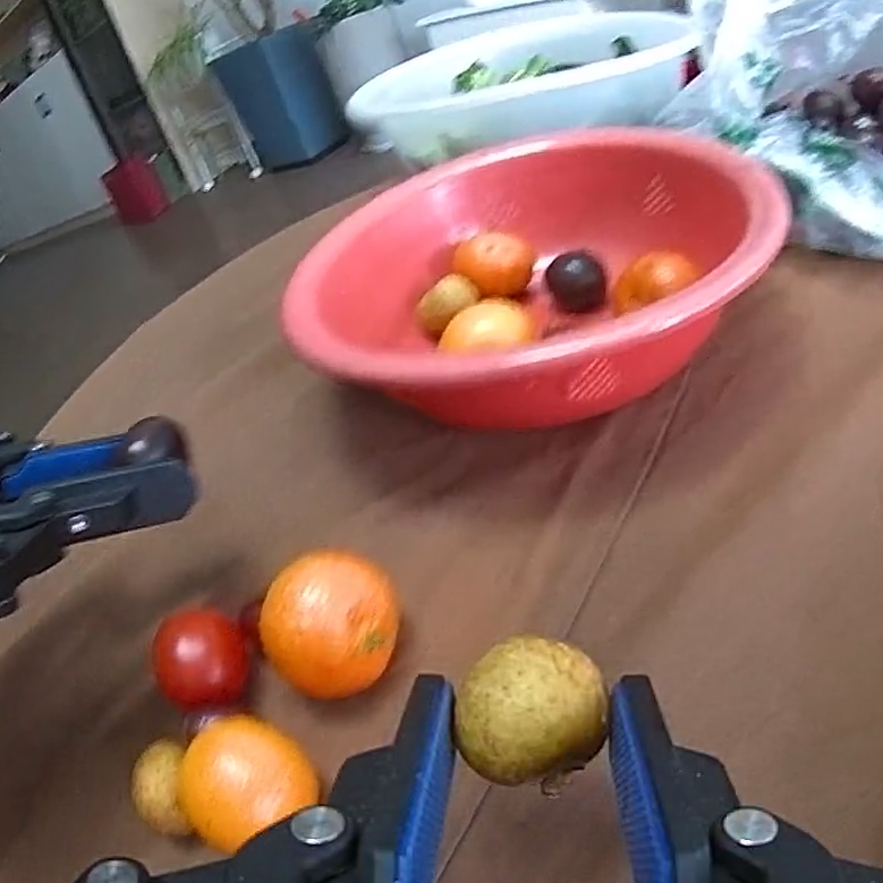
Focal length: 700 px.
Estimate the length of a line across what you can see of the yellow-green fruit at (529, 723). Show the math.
True span ≈ 2.6 cm
Opposite edges: (519, 785), (543, 637)
Apparent span = sqrt((543 - 519)^2 + (785 - 637)^2) = 150 px
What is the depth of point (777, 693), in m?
0.163
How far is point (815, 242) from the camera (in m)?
0.269
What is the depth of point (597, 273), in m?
0.280
